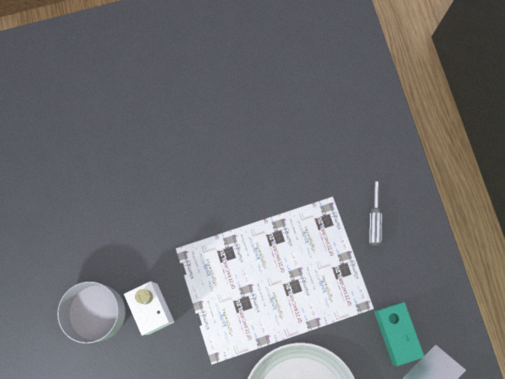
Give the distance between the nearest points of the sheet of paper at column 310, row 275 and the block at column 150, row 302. approximately 40 millimeters
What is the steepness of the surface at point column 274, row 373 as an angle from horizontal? approximately 1°
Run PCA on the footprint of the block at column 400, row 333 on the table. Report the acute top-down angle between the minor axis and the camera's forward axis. approximately 72°
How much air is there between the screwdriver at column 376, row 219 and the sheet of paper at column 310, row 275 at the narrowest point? approximately 33 millimeters
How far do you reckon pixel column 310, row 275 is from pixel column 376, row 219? approximately 154 millimeters
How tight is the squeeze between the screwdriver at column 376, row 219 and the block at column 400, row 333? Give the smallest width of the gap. approximately 104 millimeters
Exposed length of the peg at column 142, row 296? approximately 33 millimeters
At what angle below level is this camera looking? approximately 78°
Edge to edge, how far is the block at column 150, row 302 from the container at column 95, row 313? approximately 17 millimeters
